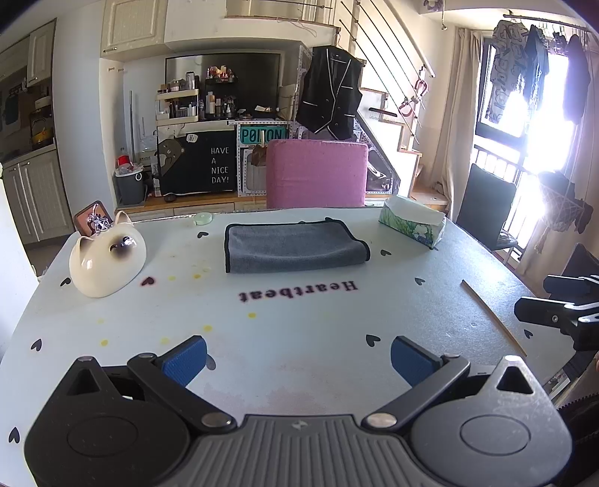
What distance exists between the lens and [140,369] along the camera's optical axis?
82 millimetres

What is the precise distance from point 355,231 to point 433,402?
0.660 m

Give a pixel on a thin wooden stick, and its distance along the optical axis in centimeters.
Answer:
[495,318], 46.4 centimeters

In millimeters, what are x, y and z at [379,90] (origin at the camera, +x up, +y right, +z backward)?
(1409, 622, -1766)

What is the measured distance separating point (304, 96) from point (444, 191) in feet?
6.298

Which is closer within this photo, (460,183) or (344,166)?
(344,166)

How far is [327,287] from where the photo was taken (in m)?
0.515

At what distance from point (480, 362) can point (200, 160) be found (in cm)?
206.5

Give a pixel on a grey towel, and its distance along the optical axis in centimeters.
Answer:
[294,247], 59.7 centimeters

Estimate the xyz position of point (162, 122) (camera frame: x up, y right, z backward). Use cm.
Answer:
(108.9, -98.6, -163.3)

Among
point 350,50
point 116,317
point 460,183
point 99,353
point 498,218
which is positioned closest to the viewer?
point 99,353

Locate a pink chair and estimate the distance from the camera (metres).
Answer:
(316, 174), 1.858 metres

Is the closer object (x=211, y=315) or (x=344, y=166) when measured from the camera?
(x=211, y=315)

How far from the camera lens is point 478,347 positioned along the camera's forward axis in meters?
0.408

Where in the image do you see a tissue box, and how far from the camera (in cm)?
(412, 223), 67.2 cm

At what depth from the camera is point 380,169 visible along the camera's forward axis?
7.264 feet

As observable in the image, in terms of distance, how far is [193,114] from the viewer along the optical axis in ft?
5.504

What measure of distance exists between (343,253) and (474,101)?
9.198 ft

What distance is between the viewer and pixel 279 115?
2012 millimetres

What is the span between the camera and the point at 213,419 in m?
0.061

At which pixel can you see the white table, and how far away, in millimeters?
(300, 307), 467 millimeters

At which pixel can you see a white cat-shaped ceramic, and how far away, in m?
(107,259), 0.415 m

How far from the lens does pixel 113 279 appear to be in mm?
435
